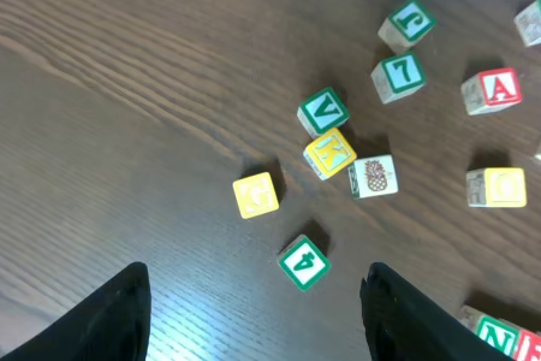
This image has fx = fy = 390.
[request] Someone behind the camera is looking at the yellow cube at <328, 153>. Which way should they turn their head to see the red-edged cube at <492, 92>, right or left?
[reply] right
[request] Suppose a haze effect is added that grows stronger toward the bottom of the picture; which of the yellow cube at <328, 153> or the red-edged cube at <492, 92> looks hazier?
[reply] the yellow cube
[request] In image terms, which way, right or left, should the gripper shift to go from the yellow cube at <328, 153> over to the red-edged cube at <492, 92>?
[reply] right
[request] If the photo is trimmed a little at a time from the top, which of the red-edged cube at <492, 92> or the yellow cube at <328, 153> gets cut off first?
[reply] the red-edged cube
